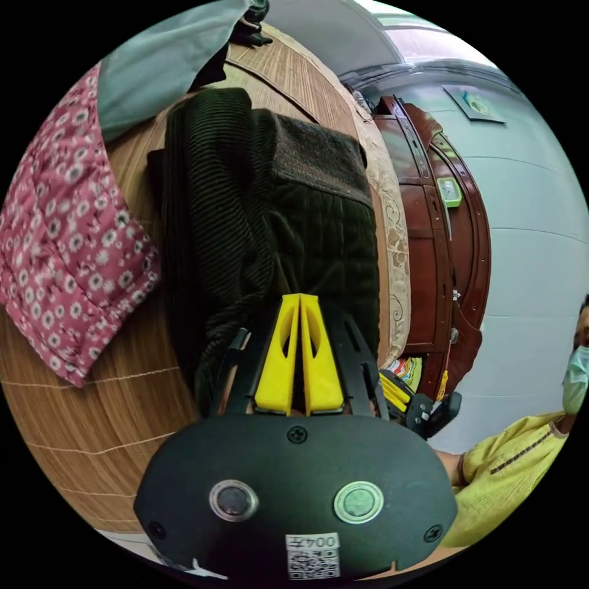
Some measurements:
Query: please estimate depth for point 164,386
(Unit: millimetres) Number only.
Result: 108
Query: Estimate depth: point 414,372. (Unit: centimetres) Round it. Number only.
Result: 69
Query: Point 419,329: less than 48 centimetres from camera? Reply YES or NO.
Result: NO.
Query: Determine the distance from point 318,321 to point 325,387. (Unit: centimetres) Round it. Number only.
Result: 4
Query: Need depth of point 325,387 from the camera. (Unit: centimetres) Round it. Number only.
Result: 7
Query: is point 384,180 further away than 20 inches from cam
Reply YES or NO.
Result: YES.
